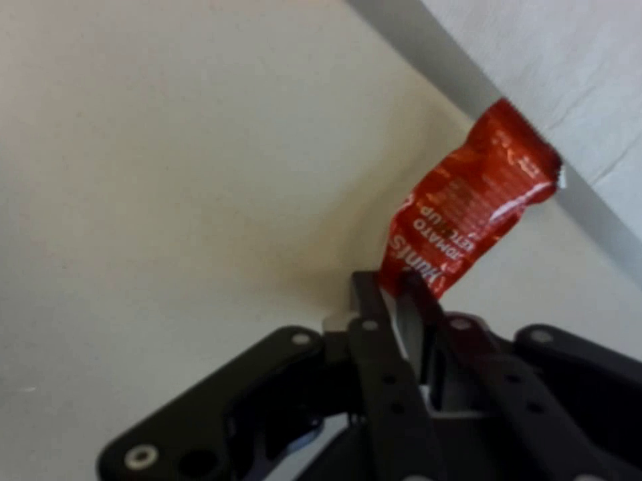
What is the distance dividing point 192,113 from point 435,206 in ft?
0.264

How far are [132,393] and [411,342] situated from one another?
3.97 inches

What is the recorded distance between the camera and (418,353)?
14.2cm

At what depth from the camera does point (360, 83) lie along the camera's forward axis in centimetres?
15.4

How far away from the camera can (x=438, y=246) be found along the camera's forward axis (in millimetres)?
153

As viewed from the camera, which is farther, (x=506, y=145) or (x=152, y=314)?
(x=152, y=314)

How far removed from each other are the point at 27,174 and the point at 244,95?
0.239 ft

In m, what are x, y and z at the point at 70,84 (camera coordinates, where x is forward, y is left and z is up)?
(0.146, 0.076, 0.047)

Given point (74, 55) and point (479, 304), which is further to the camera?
point (479, 304)

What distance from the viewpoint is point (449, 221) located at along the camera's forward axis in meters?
0.151

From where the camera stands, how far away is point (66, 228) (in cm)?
15.7

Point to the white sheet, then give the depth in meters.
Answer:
(626,114), 0.164 meters

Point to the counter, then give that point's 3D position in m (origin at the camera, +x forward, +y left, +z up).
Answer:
(170,168), at (0.155, 0.048, 0.023)

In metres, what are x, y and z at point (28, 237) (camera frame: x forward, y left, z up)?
(0.156, 0.095, 0.001)

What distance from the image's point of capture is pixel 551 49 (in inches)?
6.16

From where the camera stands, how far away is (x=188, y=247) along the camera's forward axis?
16.2cm

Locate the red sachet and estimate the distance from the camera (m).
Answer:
(468, 200), 0.149 m

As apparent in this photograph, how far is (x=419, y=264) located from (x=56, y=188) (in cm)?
11.8

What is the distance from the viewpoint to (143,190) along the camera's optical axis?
15.6 centimetres

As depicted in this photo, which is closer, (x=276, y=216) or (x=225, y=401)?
(x=225, y=401)
